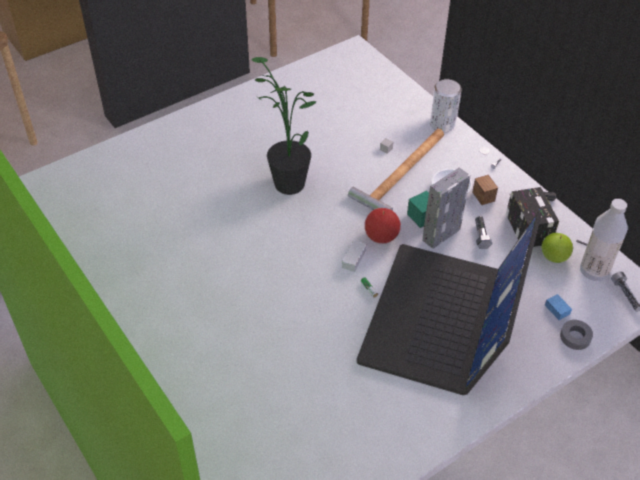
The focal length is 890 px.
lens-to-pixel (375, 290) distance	6 feet
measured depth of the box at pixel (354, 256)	6 feet
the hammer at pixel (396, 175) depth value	7 feet
